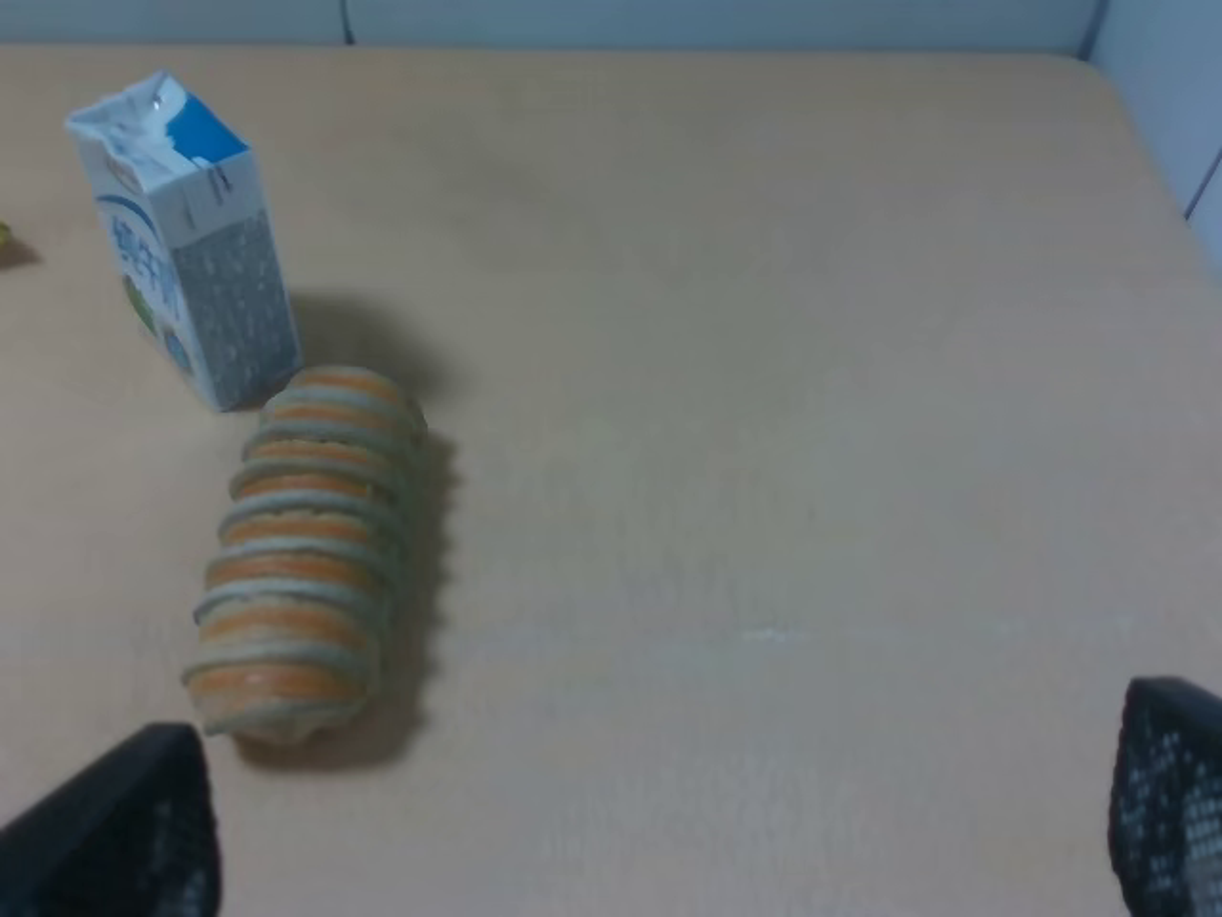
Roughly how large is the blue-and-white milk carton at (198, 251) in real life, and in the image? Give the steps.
Physical span ≈ 13.4 cm
Edge pixels: (139, 82), (251, 399)
Apparent span = sqrt((251 - 139)^2 + (399 - 82)^2) = 336 px
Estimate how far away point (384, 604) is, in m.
0.400
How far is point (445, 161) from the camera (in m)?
0.611
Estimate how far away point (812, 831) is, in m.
0.386
